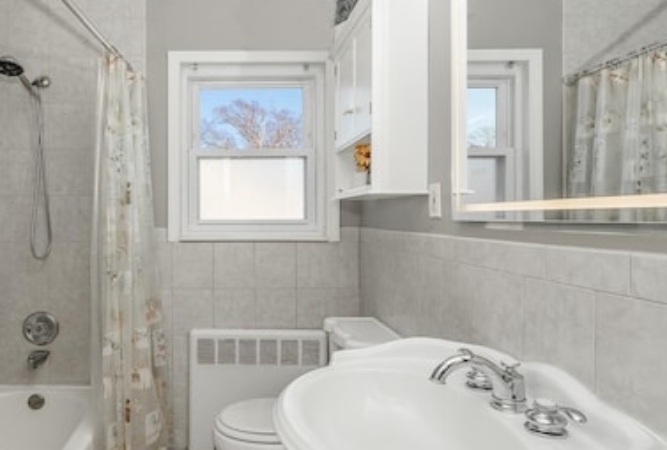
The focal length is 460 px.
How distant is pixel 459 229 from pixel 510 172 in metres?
0.28

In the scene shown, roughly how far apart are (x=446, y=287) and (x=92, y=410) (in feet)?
4.95

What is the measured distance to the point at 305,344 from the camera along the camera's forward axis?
2.29 meters

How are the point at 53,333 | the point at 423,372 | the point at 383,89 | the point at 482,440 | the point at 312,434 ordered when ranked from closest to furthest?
the point at 312,434
the point at 482,440
the point at 423,372
the point at 383,89
the point at 53,333

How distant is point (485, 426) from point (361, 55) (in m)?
1.29

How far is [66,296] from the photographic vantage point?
2114mm

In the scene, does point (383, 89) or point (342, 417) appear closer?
point (342, 417)

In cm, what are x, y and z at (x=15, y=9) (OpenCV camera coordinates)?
(-160, -108, 200)

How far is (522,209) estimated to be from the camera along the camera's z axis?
1.16 m

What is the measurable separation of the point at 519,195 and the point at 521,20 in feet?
1.35

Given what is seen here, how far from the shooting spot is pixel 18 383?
2052mm

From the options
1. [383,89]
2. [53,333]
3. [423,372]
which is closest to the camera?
[423,372]

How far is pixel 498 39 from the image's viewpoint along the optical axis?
125cm

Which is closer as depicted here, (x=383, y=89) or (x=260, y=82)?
(x=383, y=89)

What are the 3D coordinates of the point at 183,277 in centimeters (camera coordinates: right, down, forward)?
(-77, 26, 222)

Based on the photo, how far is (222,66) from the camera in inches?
90.6

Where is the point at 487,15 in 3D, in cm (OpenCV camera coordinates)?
(38, -55, 129)

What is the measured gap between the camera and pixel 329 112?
2.39 metres

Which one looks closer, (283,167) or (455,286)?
(455,286)

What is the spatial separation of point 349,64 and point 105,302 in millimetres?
1421

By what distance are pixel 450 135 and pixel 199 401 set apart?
1.67 metres

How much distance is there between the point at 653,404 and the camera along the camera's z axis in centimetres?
85

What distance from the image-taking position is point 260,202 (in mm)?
2447
